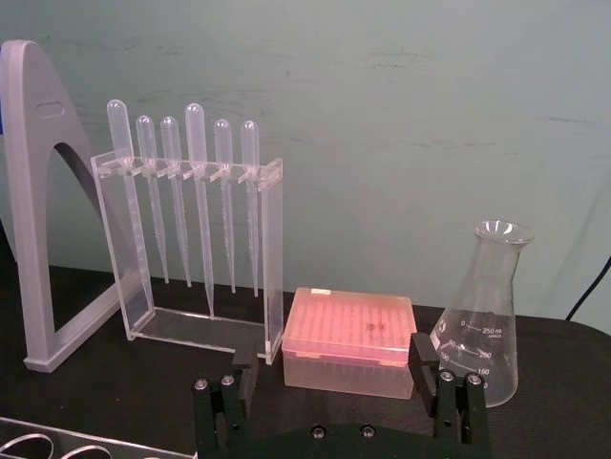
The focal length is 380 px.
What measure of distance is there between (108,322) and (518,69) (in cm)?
69.5

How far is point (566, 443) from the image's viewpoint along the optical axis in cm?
29.6

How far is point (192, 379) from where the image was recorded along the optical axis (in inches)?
13.42

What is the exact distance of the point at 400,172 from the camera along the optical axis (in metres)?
0.695

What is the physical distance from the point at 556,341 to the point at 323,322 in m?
0.264

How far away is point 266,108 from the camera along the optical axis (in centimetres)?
67.9

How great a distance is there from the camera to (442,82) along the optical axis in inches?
24.58

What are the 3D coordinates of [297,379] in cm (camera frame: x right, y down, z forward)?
(-0.6, 13.3, 33.6)

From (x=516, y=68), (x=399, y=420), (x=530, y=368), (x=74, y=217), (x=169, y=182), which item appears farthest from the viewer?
(x=74, y=217)

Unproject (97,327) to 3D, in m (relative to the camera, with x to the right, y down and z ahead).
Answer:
(-0.219, 0.103, 0.396)

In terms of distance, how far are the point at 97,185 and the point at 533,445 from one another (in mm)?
412

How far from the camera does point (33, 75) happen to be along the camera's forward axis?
298mm

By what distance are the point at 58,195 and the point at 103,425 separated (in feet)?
2.235

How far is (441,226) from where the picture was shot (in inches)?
28.63

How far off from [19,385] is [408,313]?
1.165 feet

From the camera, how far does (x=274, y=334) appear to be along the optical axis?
1.204 ft

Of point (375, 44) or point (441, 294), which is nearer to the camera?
point (375, 44)

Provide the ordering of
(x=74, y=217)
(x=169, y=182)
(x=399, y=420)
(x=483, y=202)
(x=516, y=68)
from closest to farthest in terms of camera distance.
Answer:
(x=399, y=420) < (x=516, y=68) < (x=483, y=202) < (x=169, y=182) < (x=74, y=217)

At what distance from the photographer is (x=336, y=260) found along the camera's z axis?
79.1 cm

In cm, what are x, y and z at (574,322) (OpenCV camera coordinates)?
(31.3, 10.7, 43.2)

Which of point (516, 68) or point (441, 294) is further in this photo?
point (441, 294)

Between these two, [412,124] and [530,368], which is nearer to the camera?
[530,368]

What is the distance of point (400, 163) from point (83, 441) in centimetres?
60.2
